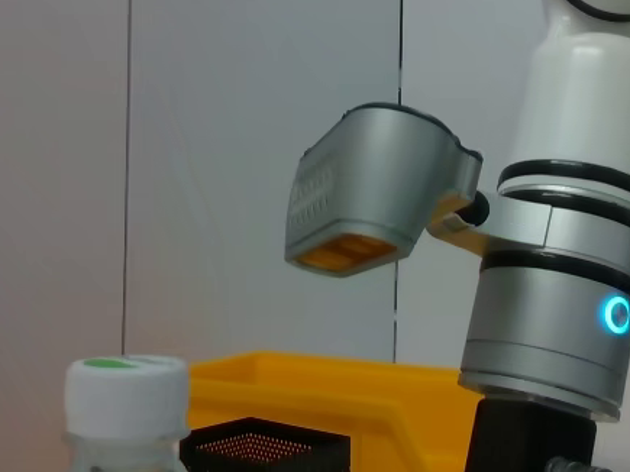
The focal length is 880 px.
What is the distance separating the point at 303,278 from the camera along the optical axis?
0.823 meters

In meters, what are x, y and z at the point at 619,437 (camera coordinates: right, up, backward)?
(0.292, -0.194, -0.851)

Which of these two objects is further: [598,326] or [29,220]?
[29,220]

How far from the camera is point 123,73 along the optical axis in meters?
0.633

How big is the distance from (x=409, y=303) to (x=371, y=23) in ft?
0.994

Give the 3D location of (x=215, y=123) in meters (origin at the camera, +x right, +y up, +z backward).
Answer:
(-0.081, 0.091, -0.716)

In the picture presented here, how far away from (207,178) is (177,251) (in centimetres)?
6.8

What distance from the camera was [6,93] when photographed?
55.3cm

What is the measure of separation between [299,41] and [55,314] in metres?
0.360

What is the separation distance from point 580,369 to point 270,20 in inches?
20.57

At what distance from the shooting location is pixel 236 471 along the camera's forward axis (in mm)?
417

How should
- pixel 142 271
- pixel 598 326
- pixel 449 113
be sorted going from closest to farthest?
pixel 598 326, pixel 142 271, pixel 449 113

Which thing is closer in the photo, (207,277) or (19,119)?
(19,119)

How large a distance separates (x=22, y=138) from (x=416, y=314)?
0.517 m

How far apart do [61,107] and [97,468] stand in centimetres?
39.8

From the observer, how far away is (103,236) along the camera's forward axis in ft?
2.032

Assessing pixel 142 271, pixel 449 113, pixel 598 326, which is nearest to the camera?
pixel 598 326

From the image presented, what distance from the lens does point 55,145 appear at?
0.583 meters

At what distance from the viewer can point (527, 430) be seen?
34.2 centimetres

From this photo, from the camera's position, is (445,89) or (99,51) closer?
(99,51)

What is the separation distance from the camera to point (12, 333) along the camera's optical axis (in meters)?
0.558

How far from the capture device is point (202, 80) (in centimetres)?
70.2

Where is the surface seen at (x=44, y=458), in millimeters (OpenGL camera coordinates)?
(-175, -144, -579)
